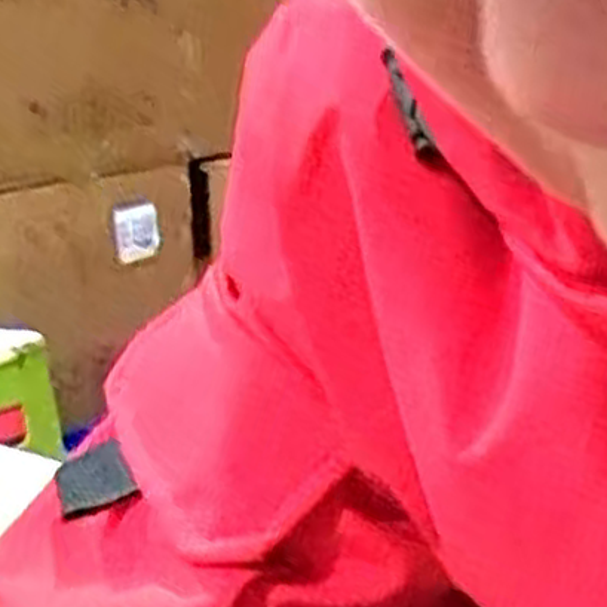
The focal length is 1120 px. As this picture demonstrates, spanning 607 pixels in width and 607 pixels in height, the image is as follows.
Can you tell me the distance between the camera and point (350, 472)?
10.08 inches

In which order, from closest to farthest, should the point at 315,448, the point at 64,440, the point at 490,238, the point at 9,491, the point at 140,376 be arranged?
the point at 490,238 < the point at 315,448 < the point at 140,376 < the point at 9,491 < the point at 64,440

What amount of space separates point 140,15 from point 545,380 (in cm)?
150.8

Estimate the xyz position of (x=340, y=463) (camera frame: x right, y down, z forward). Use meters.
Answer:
(0.008, 0.036, 0.254)

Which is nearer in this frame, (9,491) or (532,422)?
(532,422)

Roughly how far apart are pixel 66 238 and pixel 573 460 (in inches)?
54.39

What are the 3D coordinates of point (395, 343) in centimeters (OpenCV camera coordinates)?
(1.8, 0.8, 22.0)

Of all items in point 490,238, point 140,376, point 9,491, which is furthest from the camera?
point 9,491

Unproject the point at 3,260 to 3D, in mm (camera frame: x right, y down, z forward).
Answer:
(-389, -56, 1444)

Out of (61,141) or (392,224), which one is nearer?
(392,224)

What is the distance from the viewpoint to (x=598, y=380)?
0.20 metres

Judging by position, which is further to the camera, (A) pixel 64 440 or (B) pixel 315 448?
(A) pixel 64 440

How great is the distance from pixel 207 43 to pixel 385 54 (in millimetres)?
1548

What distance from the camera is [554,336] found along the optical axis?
0.667ft

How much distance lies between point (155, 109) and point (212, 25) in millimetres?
184

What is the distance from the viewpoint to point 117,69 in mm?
1590

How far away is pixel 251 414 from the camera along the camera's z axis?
26.0 cm

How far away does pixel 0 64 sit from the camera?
1.44 metres

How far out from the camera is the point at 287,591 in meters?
0.26

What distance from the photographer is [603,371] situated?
198 mm

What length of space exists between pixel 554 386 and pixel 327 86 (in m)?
0.08

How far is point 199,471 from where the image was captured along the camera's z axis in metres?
0.26

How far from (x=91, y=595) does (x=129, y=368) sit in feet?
0.22
